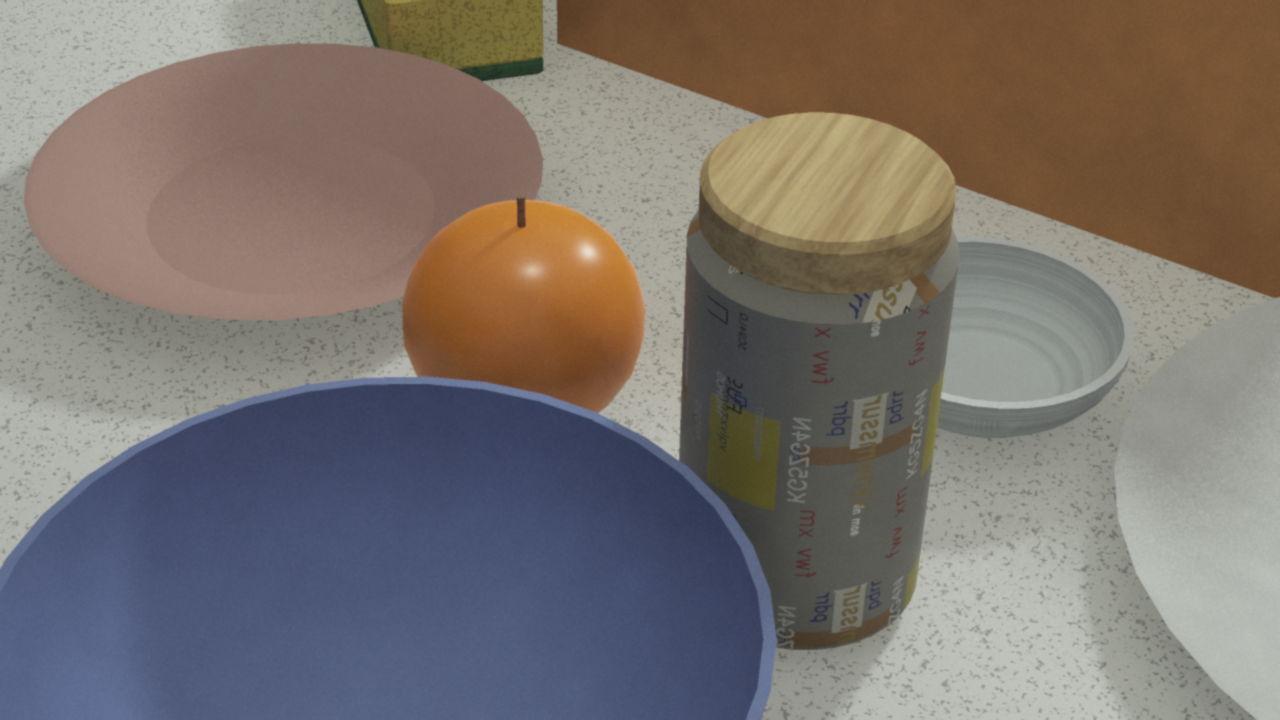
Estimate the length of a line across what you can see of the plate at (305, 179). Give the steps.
Physical size: about 17.3 cm
Endpoints: (24, 201), (542, 162)
Apparent size = sqrt((542 - 24)^2 + (201 - 162)^2) = 519 px
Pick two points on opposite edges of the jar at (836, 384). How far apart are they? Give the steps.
Physical size: about 6.5 cm
Endpoints: (682, 365), (940, 397)
Apparent size = sqrt((940 - 682)^2 + (397 - 365)^2) = 260 px
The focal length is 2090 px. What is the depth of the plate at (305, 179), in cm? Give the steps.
Distance from the camera = focal length * physical size / apparent size = 2090 * 17.3 / 519 = 69.7 cm
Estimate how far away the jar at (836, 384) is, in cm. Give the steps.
Distance from the camera = focal length * physical size / apparent size = 2090 * 6.5 / 260 = 52.2 cm
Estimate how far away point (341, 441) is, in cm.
55.0
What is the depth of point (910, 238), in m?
0.485
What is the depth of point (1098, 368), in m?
0.643
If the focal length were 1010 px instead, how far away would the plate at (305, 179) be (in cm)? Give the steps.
Distance from the camera = focal length * physical size / apparent size = 1010 * 17.3 / 519 = 33.7 cm
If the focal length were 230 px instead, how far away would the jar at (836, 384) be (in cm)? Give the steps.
Distance from the camera = focal length * physical size / apparent size = 230 * 6.5 / 260 = 5.8 cm
